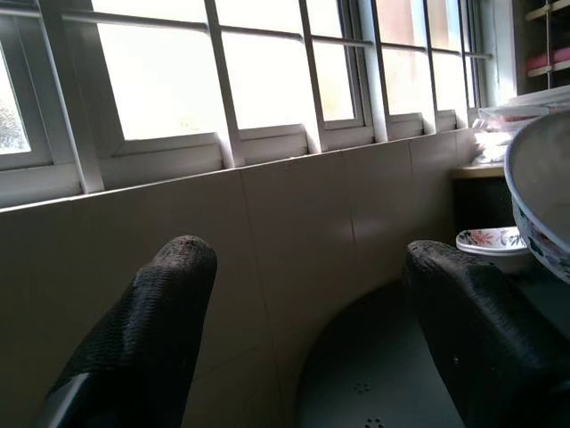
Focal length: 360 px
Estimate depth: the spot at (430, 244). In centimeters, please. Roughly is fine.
9 centimeters
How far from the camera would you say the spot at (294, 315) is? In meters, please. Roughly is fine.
0.50 meters
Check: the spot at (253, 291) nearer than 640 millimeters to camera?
yes
